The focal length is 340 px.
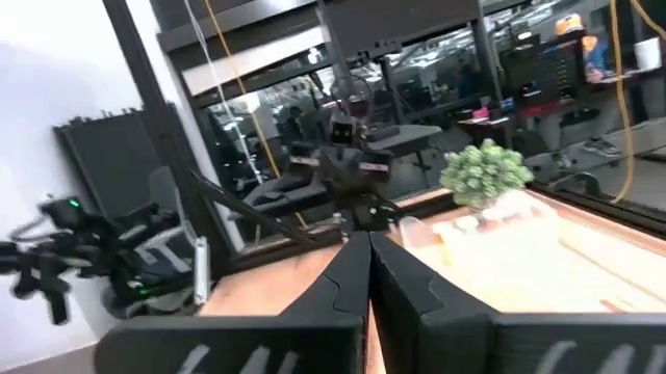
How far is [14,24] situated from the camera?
2563 millimetres

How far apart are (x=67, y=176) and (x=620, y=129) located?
4882 millimetres

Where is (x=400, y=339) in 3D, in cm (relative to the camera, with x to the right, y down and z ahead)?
(1.2, 3.2, 6.9)

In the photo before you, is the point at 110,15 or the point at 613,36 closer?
the point at 110,15

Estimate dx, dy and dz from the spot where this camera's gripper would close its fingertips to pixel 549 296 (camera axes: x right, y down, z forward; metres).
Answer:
(0.234, 0.111, 0.280)

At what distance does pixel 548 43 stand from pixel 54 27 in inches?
149.02

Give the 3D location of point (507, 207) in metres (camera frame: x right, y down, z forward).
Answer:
(0.290, 0.037, 0.585)

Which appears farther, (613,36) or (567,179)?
(613,36)

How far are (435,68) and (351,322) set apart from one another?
3.785 m

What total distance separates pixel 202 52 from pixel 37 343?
2877 mm

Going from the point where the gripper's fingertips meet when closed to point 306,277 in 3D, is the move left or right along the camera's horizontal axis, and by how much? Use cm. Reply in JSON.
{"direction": "left", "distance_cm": 7.6}

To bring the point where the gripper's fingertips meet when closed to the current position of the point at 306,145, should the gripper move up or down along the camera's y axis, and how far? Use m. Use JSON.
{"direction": "up", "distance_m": 0.090}

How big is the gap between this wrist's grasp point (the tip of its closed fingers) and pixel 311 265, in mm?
604

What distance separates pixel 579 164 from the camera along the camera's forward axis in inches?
121.70

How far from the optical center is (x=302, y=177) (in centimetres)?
63.2

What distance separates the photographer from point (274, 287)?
0.647m

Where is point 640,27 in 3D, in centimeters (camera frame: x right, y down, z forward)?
(226.6, -120.0, 252.7)

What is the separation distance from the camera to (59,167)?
2.626 metres

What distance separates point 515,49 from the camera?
6.888 ft

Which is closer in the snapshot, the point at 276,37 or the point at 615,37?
the point at 615,37

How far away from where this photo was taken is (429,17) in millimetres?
3375

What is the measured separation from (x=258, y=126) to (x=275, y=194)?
2.794m

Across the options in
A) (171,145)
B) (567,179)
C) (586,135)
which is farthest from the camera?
(586,135)

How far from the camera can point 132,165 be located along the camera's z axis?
9.254ft

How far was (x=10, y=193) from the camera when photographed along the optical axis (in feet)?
7.679

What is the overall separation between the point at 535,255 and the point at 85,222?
0.848m

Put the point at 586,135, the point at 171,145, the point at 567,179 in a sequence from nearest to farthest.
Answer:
1. the point at 567,179
2. the point at 171,145
3. the point at 586,135
